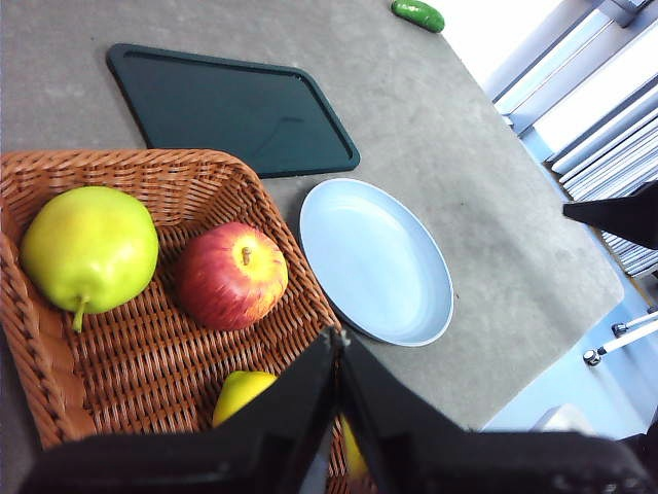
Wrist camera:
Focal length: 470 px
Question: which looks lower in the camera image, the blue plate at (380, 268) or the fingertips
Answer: the fingertips

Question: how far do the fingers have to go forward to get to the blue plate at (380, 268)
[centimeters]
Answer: 35.8

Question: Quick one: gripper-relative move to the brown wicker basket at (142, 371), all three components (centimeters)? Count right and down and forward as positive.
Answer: [-12.5, 10.8, 14.0]

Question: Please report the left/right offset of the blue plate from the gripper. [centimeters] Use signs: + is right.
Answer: 4.9

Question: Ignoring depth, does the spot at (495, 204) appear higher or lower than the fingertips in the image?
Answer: higher

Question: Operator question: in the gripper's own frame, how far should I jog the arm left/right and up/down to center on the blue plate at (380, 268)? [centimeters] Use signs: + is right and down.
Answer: [4.9, 12.9]

